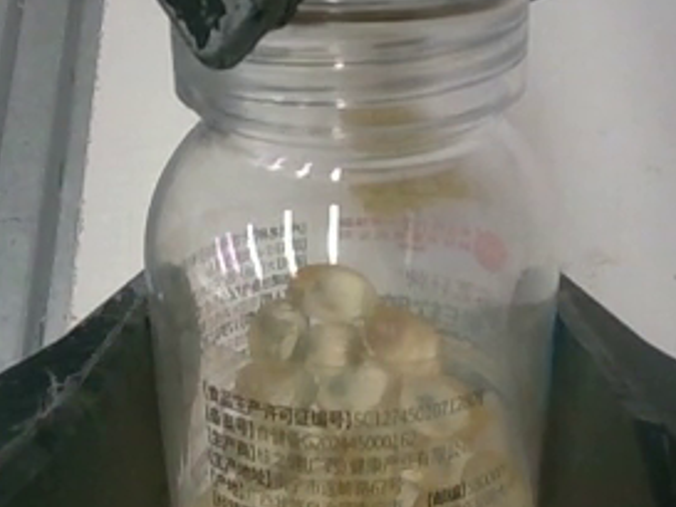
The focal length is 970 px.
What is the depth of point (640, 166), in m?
0.37
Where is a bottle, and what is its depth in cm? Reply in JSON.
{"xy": [350, 260], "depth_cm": 9.9}
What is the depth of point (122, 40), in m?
0.42
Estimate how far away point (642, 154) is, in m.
0.37
